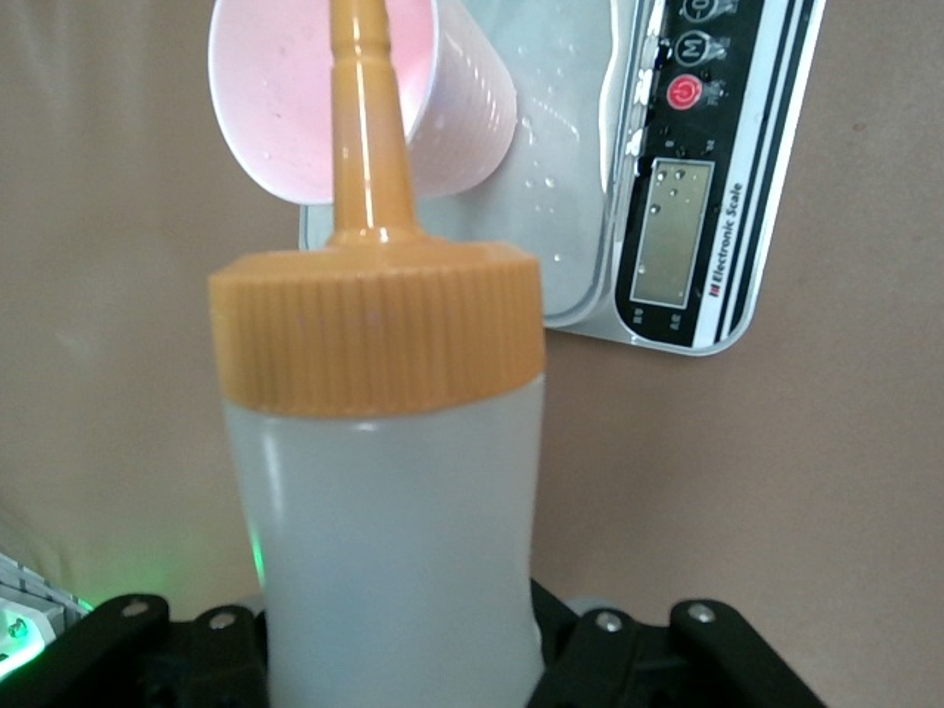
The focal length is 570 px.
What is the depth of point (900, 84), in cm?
19.6
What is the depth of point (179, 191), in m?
0.346
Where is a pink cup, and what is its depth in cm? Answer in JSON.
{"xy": [270, 50], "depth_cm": 17.2}
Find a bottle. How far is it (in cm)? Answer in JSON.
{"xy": [381, 353], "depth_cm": 6.9}
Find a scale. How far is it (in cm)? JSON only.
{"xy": [640, 176], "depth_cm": 21.6}
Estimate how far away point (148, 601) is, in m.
0.104
